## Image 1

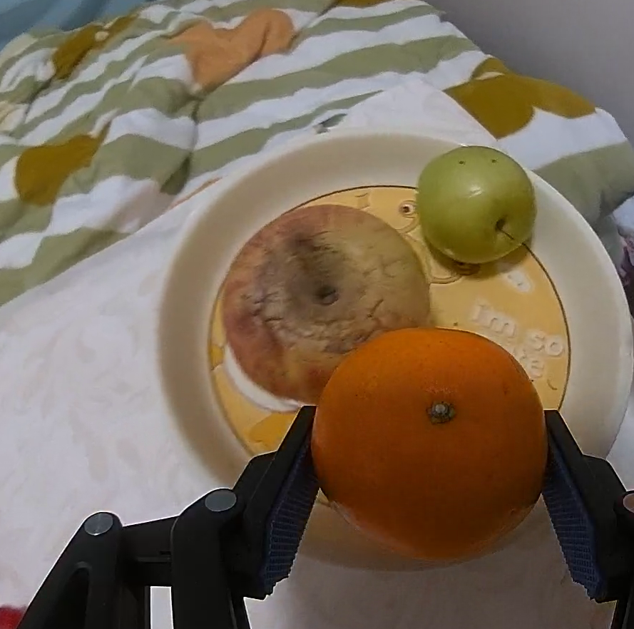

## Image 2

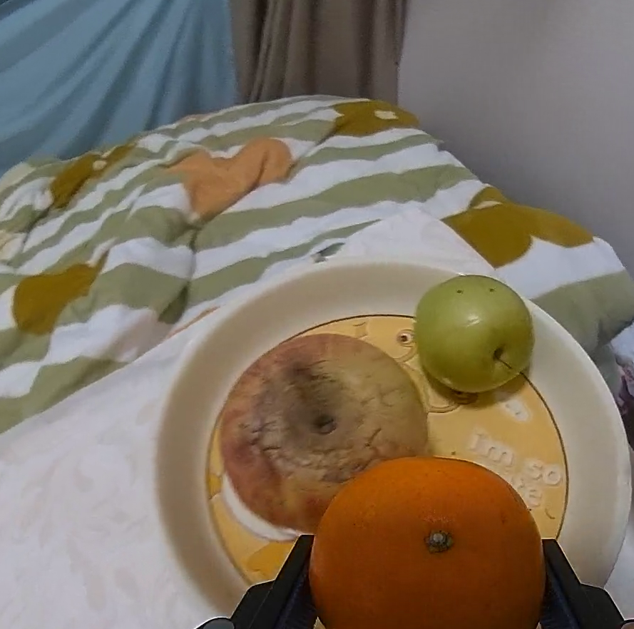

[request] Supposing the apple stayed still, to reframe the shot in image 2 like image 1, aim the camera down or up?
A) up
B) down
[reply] B)
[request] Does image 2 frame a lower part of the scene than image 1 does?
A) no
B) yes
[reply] A)
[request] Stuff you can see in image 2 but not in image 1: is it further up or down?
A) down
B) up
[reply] B)
